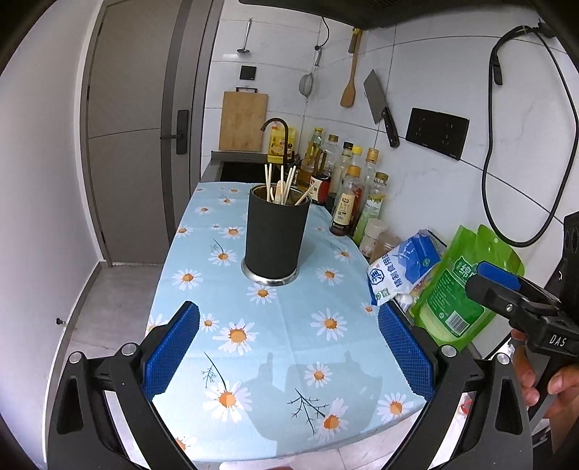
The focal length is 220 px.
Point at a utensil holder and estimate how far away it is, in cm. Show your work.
Pixel: (276, 227)
Edges: (246, 232), (302, 238)
Apparent span = sqrt((302 - 246)^2 + (238 - 232)^2) = 56 px
True span: about 10.1 cm
Distance = focal length * true span / apparent span = 220 * 10.1 / 56 = 39.7 cm
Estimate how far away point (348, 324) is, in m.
0.363
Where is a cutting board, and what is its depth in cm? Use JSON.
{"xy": [244, 110], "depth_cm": 110.7}
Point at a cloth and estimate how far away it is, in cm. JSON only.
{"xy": [288, 369], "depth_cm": 27.8}
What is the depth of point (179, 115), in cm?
104.5
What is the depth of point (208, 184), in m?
0.830
